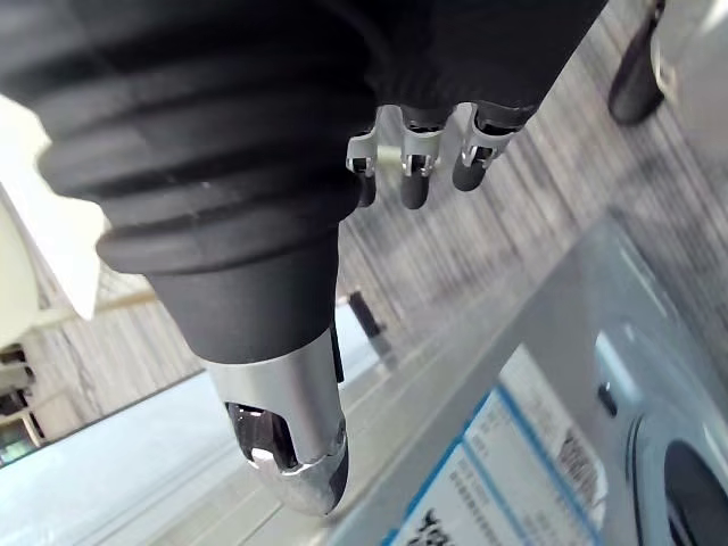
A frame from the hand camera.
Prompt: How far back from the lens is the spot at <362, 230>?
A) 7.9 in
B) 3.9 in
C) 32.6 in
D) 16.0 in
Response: C

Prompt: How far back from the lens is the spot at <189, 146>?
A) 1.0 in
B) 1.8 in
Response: B

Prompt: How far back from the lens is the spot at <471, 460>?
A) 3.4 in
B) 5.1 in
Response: B

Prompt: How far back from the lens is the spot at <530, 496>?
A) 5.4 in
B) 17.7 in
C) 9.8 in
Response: A

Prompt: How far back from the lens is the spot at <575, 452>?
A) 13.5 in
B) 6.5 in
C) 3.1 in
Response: B

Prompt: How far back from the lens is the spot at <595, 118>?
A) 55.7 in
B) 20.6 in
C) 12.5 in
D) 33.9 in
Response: B

